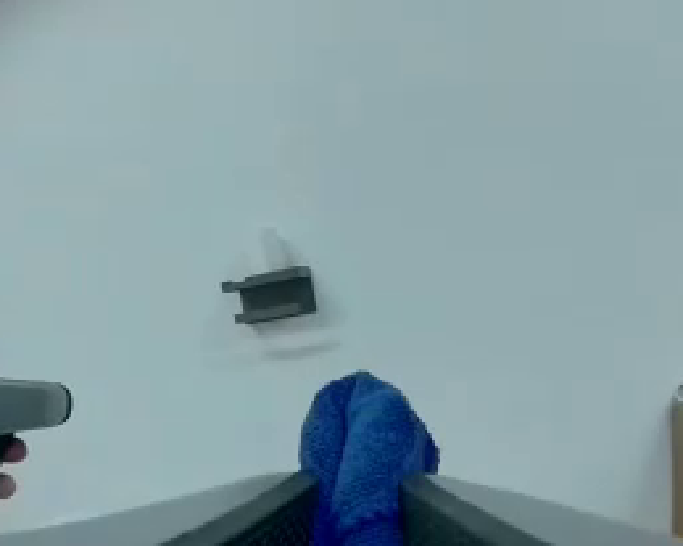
Which is closest to the camera between point (378, 526) and point (296, 199)? Answer: Going with point (378, 526).
Say how far point (531, 143) is from point (296, 199). Answer: I get 0.499 m.
Under 1.6 m from the camera, point (270, 357)? Answer: Yes.
What distance is point (652, 178) from the camera at? Answer: It's 0.686 m away.
